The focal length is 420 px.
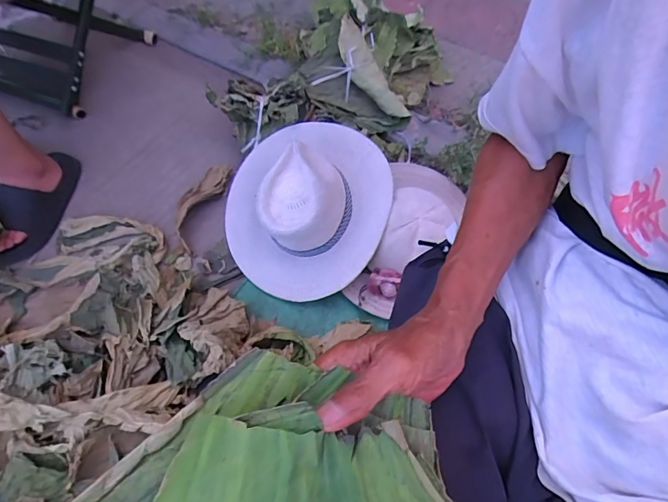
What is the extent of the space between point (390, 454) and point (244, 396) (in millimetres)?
89

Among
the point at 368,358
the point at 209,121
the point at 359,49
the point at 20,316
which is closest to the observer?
the point at 368,358

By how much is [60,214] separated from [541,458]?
911mm

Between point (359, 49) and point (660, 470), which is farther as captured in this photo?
point (359, 49)

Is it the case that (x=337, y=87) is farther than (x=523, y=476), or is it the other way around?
(x=337, y=87)

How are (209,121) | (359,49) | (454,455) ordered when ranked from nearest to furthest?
(454,455), (359,49), (209,121)

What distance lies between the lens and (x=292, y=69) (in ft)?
3.385

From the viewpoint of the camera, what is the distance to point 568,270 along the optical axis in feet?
1.038

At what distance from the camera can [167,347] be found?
682 mm

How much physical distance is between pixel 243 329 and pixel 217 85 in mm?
691

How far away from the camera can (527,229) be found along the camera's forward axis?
0.341 metres

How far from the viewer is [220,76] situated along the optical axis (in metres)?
1.088

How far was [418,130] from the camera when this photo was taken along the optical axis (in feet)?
3.008

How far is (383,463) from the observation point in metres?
0.231

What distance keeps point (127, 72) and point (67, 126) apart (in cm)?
21.0

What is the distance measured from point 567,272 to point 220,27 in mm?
1104

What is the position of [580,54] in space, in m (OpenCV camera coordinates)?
(0.143, -0.114, 0.245)

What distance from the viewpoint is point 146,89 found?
104.6 centimetres

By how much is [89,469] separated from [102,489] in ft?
1.319

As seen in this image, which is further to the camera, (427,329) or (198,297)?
(198,297)

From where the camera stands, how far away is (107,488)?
8.88 inches

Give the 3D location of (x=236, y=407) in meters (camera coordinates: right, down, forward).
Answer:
(-0.057, 0.092, 0.247)

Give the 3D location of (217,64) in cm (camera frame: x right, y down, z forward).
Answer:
(-30.1, -48.1, 108.8)
